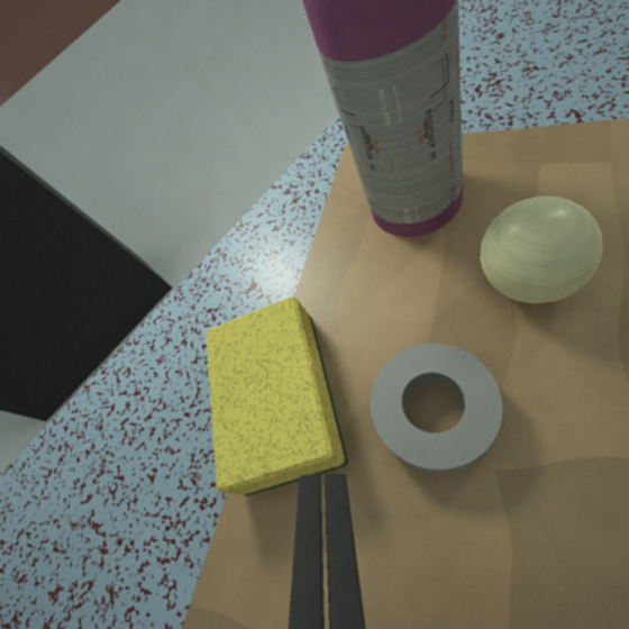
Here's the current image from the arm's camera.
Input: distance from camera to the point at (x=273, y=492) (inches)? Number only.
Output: 8.9
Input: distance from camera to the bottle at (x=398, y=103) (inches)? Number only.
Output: 7.4
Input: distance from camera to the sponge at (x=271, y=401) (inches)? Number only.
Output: 8.5
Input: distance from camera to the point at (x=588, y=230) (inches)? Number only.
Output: 7.1
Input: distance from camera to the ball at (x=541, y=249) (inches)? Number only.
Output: 7.2
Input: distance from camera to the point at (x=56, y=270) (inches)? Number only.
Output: 46.2
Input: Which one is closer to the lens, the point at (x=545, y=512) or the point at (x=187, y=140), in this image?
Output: point at (x=545, y=512)
